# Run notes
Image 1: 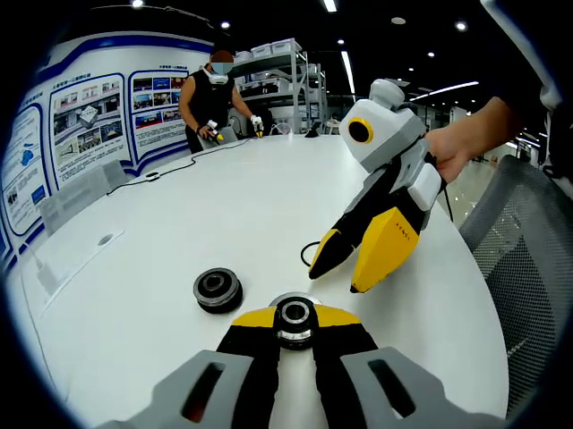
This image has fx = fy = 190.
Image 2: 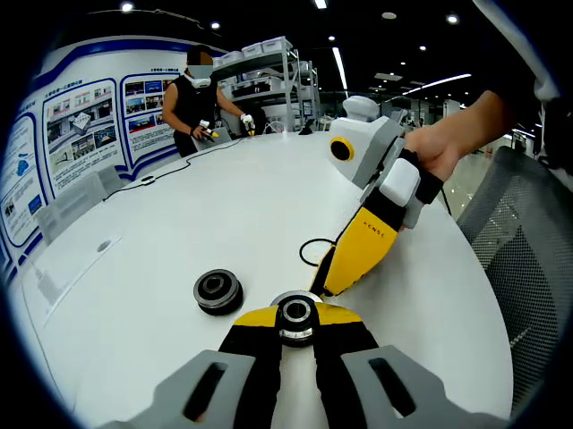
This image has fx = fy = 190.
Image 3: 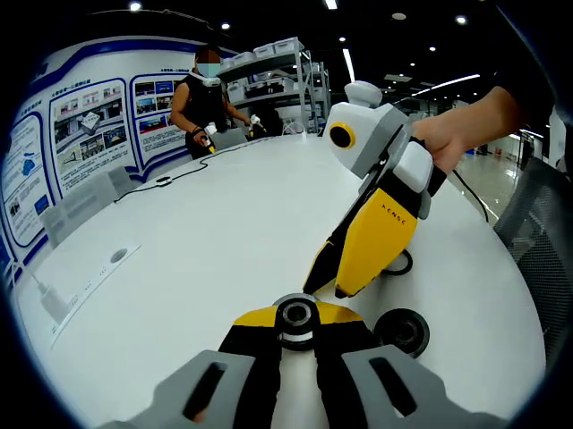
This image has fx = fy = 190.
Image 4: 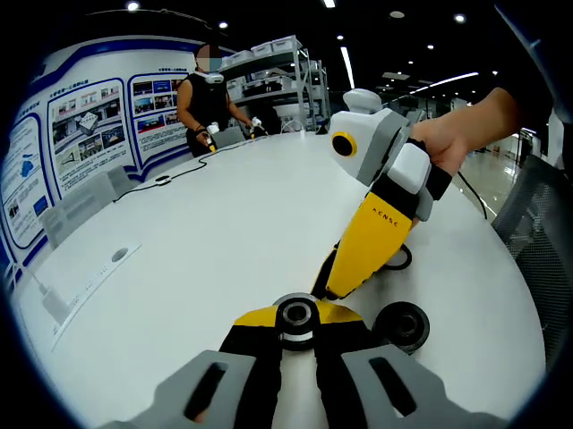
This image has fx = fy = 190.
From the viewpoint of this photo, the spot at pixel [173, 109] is 168 cm away.
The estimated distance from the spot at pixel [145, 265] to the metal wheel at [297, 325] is 23 cm.
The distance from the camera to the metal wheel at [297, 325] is 11 cm.
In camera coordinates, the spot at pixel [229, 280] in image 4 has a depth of 17 cm.
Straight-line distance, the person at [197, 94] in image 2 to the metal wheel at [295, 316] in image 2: 149 cm.
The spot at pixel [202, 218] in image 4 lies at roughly 30 cm from the camera.
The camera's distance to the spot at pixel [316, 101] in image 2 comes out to 318 cm.
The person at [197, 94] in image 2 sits 102 cm from the camera.
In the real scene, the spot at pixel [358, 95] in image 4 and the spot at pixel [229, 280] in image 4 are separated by 22 cm, point to point.
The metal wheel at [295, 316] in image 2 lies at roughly 12 cm from the camera.
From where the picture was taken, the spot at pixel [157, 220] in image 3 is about 32 cm away.
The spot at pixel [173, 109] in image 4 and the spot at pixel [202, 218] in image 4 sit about 230 cm from each other.
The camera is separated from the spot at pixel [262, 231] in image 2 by 24 cm.
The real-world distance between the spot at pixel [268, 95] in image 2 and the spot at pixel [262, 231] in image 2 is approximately 221 cm.
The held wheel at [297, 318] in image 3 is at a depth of 12 cm.
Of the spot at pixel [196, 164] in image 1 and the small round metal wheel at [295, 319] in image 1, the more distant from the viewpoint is the spot at pixel [196, 164] in image 1.
